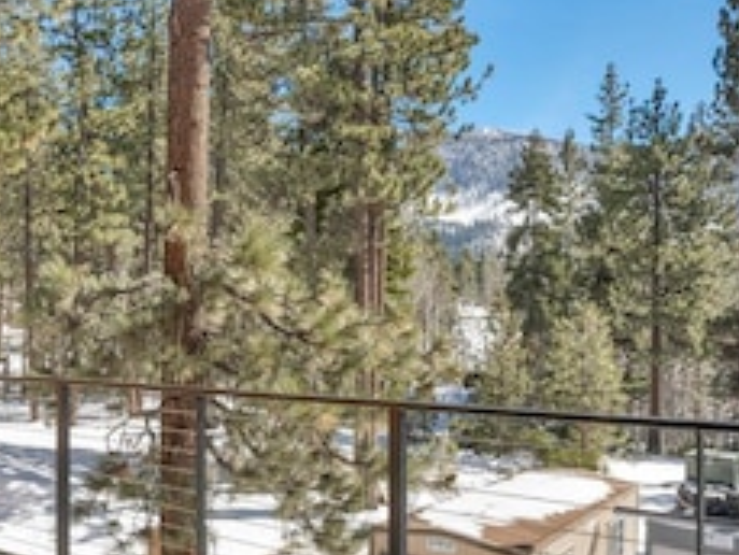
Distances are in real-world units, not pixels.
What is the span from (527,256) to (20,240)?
639 inches

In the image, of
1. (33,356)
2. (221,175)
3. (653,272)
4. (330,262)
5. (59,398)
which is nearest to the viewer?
(59,398)

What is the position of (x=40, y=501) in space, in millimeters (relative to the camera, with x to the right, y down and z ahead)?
(-5131, 3499, 13763)

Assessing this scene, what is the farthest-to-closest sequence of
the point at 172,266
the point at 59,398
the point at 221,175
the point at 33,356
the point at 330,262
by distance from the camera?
the point at 221,175 > the point at 330,262 > the point at 33,356 > the point at 172,266 > the point at 59,398

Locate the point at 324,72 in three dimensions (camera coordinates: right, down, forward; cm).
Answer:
(-76, -325, 1477)

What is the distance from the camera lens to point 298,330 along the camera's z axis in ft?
21.7

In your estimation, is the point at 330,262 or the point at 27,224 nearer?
the point at 330,262

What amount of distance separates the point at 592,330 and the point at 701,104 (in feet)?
22.7

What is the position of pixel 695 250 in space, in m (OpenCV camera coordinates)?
(9.28, -0.72, 26.89)

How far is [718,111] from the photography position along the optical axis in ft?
79.8

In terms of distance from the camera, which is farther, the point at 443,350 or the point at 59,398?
the point at 443,350

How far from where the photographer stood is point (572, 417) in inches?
93.1

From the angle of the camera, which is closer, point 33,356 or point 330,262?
point 33,356

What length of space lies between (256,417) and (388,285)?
1155cm

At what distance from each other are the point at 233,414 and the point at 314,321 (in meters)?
1.01

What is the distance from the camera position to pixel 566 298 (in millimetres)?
29219

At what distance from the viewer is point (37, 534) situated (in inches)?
482

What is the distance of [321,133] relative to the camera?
15670 millimetres

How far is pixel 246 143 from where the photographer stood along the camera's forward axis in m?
20.4

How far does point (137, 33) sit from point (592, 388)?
46.8 ft

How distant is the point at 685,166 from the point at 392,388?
22.1 m

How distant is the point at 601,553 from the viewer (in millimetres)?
10644

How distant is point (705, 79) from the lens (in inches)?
963
